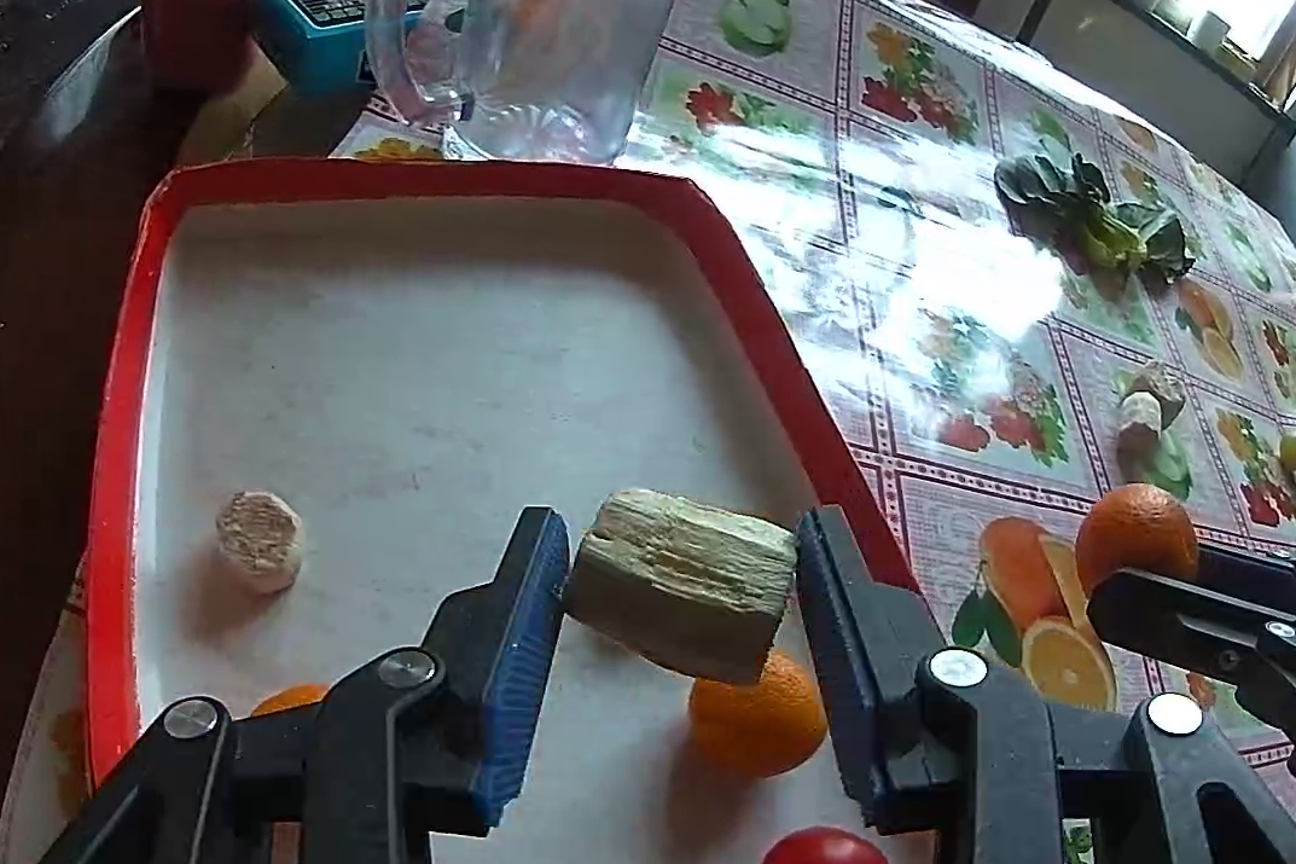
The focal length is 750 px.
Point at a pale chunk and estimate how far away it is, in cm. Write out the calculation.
Location: (687, 583)
Opposite edges: (578, 548), (783, 617)
Size in pixels = sqrt((783 - 578)^2 + (617 - 548)^2) = 216 px
Actual size ≈ 3.2 cm
Depth = focal length * actual size / size in pixels = 750 * 3.2 / 216 = 11.1 cm
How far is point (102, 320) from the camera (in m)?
0.22
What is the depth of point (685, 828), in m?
0.15
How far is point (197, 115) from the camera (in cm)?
31.8
